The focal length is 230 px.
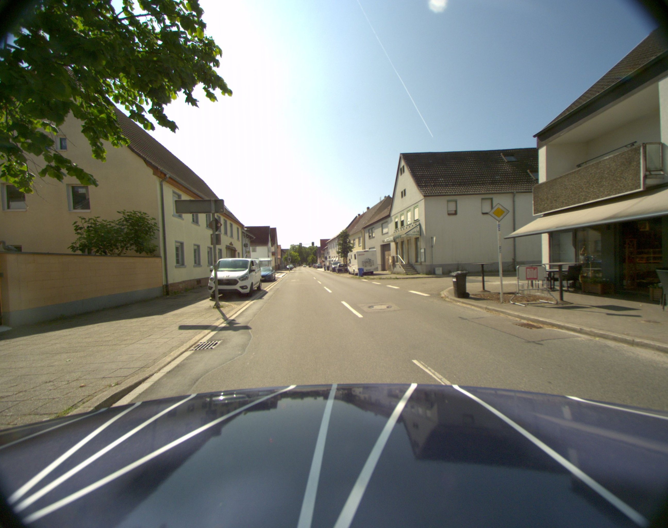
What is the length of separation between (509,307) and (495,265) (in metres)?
15.6

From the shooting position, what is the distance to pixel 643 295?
7402 millimetres

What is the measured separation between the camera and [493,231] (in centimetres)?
2012

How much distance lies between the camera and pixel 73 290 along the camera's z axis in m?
7.62

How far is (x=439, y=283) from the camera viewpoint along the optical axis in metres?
15.0

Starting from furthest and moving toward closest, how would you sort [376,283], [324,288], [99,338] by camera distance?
[376,283], [324,288], [99,338]

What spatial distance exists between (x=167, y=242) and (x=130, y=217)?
6.37 ft

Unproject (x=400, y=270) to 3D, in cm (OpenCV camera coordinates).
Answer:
(640, 41, 2308)

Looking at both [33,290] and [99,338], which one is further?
[33,290]

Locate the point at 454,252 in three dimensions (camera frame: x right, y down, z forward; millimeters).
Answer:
(10324, -1238, 20303)

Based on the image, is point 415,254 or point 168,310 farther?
point 415,254

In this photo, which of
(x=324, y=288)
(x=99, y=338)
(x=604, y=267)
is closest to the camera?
(x=99, y=338)

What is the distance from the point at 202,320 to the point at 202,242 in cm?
1213

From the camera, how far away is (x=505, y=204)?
20.0m

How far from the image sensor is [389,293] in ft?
39.8

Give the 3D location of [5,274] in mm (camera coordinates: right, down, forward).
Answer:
(-8320, 202, 5925)

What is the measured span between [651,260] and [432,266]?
40.3 feet

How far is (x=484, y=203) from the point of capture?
20.2m

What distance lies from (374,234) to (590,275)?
1076 inches

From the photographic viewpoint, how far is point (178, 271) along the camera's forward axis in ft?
45.9

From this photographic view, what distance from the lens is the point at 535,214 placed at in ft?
31.9

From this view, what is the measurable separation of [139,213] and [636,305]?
19539 millimetres
